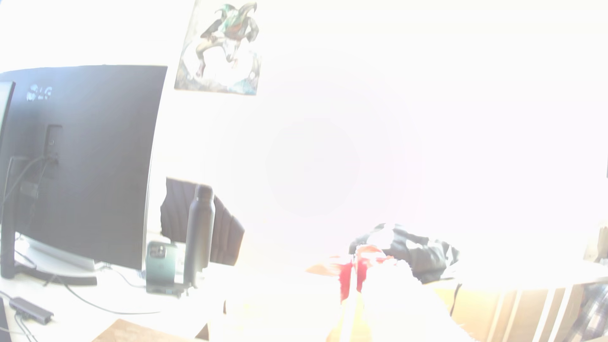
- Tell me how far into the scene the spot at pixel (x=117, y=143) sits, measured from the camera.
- Approx. 0.62 m.
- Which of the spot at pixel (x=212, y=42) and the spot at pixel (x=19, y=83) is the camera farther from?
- The spot at pixel (x=212, y=42).
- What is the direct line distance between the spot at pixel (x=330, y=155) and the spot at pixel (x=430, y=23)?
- Approx. 0.69 m.
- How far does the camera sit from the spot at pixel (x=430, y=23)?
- Approx. 1.44 m.
